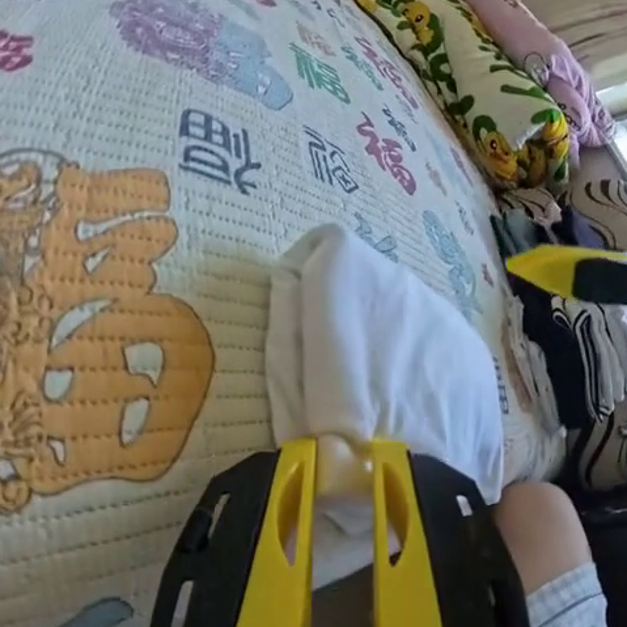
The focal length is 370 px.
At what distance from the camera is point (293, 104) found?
357 mm

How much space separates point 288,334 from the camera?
19.5cm

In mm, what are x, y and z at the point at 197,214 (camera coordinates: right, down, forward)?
(-68, -62, 217)

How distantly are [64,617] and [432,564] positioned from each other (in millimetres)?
143

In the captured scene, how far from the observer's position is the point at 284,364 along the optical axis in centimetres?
18.8

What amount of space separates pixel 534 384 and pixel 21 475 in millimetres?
738

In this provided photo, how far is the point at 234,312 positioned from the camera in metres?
0.206

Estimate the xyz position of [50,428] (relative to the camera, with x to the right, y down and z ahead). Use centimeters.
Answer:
(-10.2, 3.6, 11.7)

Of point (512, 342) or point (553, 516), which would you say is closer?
point (553, 516)

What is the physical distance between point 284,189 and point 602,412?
0.741 m

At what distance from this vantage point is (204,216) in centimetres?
21.9

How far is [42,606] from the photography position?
0.085 metres

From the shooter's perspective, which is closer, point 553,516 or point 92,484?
point 92,484

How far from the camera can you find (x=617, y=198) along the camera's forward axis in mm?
1019

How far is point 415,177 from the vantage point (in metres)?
0.529

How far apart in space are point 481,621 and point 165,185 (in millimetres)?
241

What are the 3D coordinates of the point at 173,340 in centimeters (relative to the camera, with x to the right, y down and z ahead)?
(-6.7, 1.0, 17.2)

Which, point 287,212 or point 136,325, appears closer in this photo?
point 136,325

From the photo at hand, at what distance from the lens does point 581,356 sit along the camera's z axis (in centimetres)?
55.6

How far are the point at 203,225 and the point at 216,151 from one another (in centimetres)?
7.2

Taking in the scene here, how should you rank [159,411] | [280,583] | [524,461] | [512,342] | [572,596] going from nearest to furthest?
[280,583] → [159,411] → [572,596] → [524,461] → [512,342]

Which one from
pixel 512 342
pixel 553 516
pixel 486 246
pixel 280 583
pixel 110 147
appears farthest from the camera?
pixel 486 246

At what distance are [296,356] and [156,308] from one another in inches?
2.91
